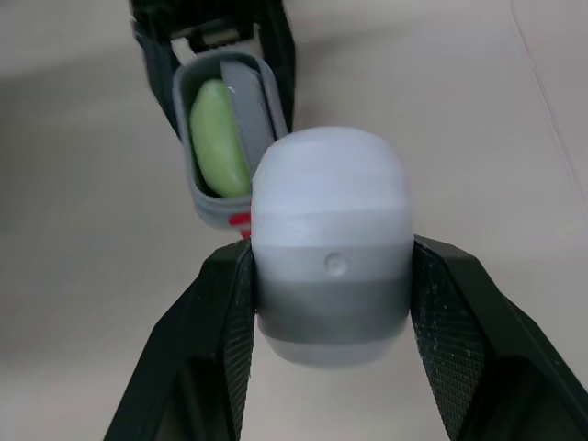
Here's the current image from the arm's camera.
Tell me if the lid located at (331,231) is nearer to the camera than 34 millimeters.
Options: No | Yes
No

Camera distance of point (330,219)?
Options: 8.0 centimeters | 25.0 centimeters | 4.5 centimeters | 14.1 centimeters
8.0 centimeters

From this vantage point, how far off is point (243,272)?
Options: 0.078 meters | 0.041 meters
0.078 meters

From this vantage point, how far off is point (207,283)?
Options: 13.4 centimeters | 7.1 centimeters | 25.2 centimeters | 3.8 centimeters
7.1 centimeters

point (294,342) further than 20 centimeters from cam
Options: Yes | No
No

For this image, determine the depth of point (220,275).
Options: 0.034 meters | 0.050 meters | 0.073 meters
0.073 meters

